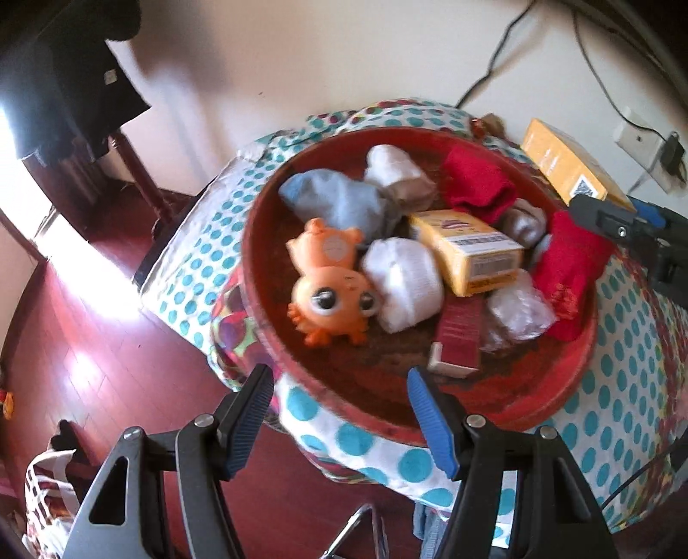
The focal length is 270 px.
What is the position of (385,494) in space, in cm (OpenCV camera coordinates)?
(12.7, 54.9, 57.1)

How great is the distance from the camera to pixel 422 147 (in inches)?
10.78

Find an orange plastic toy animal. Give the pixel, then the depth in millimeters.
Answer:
[329, 279], 157 millimeters

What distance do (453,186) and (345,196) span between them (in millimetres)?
112

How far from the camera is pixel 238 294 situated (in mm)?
208

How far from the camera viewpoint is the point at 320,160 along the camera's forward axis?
25.2cm

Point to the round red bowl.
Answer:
(572, 387)

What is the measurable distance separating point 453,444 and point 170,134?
1161 mm

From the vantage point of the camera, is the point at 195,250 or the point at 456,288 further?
the point at 195,250

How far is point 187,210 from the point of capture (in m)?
0.49

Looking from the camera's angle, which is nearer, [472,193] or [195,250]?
[472,193]

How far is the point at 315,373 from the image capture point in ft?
0.51

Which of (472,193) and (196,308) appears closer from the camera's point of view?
(472,193)

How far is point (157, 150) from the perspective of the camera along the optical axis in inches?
33.34

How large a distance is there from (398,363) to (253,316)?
0.10 metres

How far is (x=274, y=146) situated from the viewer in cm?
52.5

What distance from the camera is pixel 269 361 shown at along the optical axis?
182 millimetres

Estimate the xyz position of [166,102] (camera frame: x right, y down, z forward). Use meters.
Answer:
(-0.599, -0.673, 0.573)

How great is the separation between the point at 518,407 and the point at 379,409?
102mm
